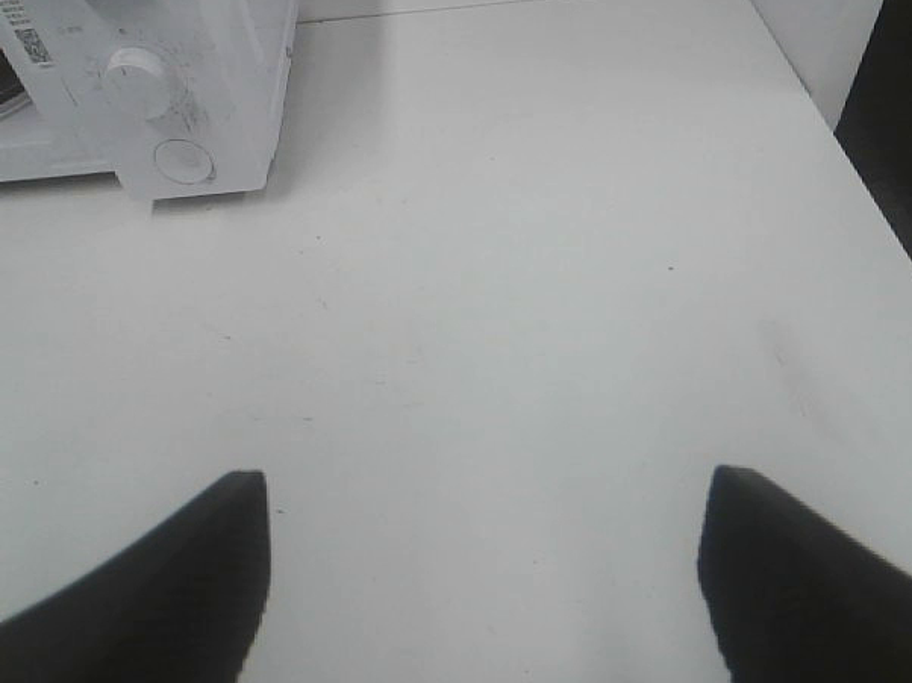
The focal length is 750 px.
how far ahead along the gripper direction is the microwave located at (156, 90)
355 mm
In the image from the wrist camera, what shift lines the gripper up on the microwave?
left 179 mm and up 43 mm
